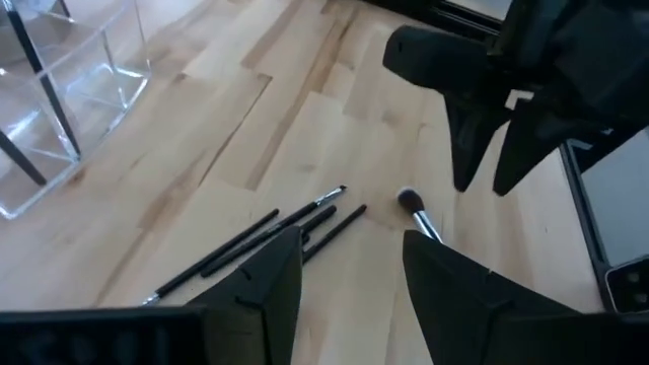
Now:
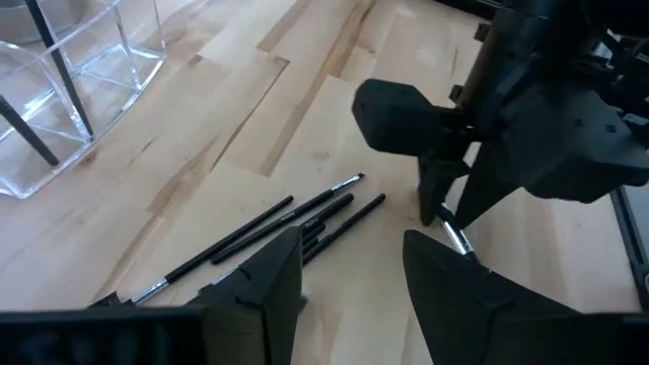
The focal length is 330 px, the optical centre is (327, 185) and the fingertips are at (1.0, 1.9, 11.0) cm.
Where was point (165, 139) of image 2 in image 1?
[153, 156]
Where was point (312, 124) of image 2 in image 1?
[296, 138]
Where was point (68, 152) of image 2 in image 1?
[55, 171]
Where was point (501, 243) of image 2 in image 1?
[475, 250]
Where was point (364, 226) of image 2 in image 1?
[347, 237]
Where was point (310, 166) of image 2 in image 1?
[296, 179]
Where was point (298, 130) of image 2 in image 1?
[282, 144]
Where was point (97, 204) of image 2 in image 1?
[86, 222]
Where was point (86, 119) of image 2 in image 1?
[73, 138]
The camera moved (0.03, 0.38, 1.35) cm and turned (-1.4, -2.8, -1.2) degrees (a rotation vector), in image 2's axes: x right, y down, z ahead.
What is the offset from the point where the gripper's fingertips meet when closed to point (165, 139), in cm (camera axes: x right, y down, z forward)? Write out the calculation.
In image 1: (153, 156)
Lens distortion: small
Without the rotation = (153, 156) rotated by (1.4, 2.8, 1.2) degrees = (173, 145)
Parallax in x = 173 - 165 = 8 px, too small to triangulate
Depth by eye: about 26.8 cm
Right of the camera: about -13.3 cm
Down from the camera: about -3.8 cm
Offset = (right, down, depth) - fingertips = (-13.3, -3.8, 26.8) - (1.0, 1.9, 11.0) = (-14.3, -5.7, 15.8) cm
Between the fingers? no
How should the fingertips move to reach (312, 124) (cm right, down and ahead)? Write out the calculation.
In image 1: (296, 138)
Lens distortion: small
Without the rotation = (296, 138) rotated by (1.4, 2.8, 1.2) degrees = (313, 129)
Parallax in y = 129 - 124 = 5 px, too small to triangulate
Depth by eye: about 31.1 cm
Right of the camera = (x - centre x) * depth / focal length = (312 - 327) * 31.1 / 330 = -1.4 cm
Down from the camera = (y - centre y) * depth / focal length = (124 - 185) * 31.1 / 330 = -5.7 cm
Offset = (right, down, depth) - fingertips = (-1.4, -5.7, 31.1) - (1.0, 1.9, 11.0) = (-2.4, -7.6, 20.1) cm
Between the fingers? no
